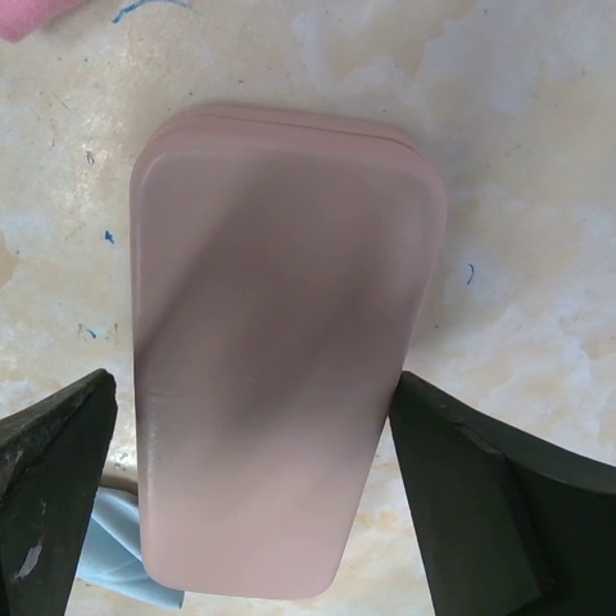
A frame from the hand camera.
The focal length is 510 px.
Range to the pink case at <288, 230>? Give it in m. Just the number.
0.109
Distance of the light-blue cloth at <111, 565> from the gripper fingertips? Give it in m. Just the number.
0.109
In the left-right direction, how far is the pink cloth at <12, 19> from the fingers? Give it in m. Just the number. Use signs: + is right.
-0.048
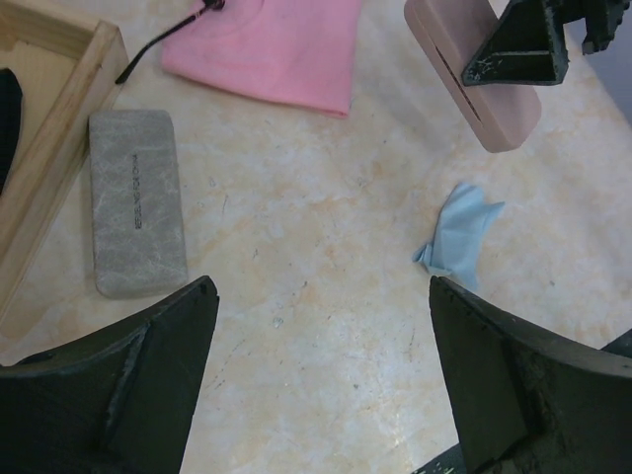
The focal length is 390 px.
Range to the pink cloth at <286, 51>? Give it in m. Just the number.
0.412
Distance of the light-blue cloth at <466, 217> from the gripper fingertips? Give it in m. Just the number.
0.317
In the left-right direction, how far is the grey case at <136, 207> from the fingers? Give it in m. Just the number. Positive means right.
-0.150
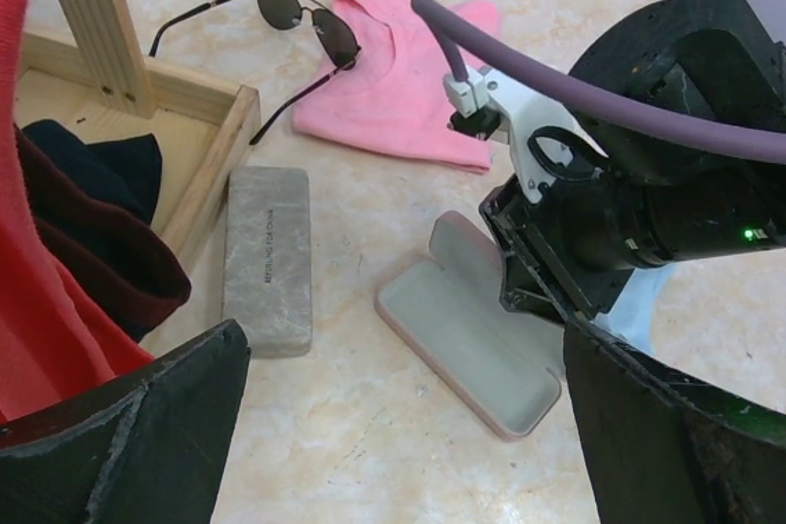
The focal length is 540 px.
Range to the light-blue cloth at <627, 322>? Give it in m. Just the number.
0.480
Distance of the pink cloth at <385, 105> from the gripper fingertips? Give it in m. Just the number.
0.429
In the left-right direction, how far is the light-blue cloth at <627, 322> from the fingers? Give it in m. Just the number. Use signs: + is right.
0.197
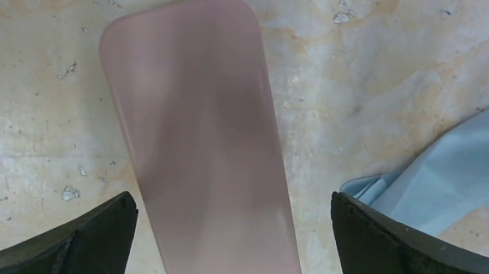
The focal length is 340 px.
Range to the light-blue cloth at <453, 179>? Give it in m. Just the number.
0.195
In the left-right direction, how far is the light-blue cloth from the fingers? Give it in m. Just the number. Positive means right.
0.130
